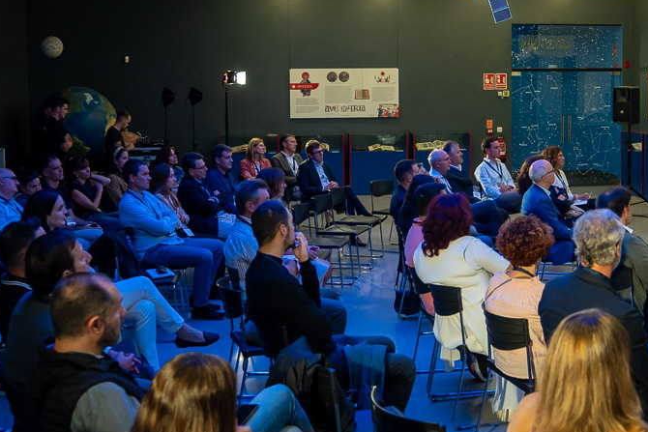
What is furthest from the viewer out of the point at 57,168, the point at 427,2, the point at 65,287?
the point at 427,2

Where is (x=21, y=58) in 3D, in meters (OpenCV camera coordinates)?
(-4.96, -2.63, 13.77)

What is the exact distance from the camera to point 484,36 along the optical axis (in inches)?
548

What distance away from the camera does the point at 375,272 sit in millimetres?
8036

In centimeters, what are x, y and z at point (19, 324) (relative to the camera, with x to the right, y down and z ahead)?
(-127, 45, 359)

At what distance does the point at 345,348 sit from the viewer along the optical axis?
3.92 metres

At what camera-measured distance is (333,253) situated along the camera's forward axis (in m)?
8.97

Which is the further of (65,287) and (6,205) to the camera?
(6,205)

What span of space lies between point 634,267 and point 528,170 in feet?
8.14

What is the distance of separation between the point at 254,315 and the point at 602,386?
199 centimetres

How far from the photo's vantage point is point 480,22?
45.5ft

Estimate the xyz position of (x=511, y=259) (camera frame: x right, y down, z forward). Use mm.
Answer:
(935, 217, 3948)

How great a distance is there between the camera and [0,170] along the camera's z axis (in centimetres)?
664

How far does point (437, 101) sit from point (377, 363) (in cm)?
1074

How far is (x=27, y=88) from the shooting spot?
14.0 meters

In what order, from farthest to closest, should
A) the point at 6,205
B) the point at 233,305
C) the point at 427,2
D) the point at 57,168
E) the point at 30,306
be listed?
1. the point at 427,2
2. the point at 57,168
3. the point at 6,205
4. the point at 233,305
5. the point at 30,306

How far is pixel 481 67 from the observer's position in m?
14.0

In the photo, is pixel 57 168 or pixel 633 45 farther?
pixel 633 45

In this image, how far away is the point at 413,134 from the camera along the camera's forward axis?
551 inches

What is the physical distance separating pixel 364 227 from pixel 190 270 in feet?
5.83

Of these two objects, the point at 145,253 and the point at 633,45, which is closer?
the point at 145,253

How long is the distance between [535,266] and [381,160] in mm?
9833

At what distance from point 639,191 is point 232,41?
7.36 m
